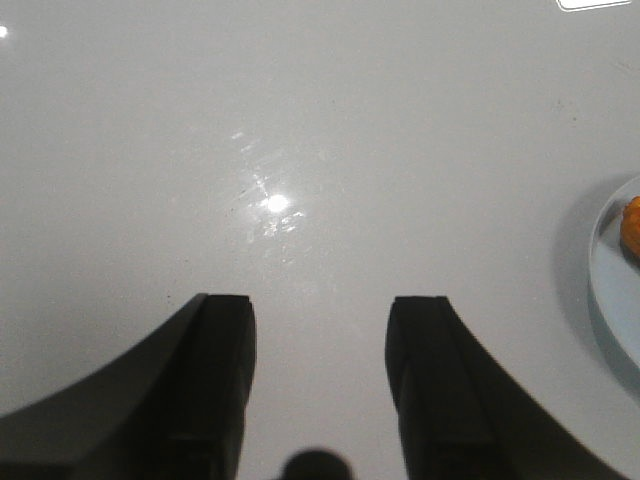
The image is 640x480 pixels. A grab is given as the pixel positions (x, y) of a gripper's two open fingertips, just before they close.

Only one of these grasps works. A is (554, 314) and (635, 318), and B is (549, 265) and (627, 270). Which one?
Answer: B

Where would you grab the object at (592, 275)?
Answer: [[568, 267], [608, 270]]

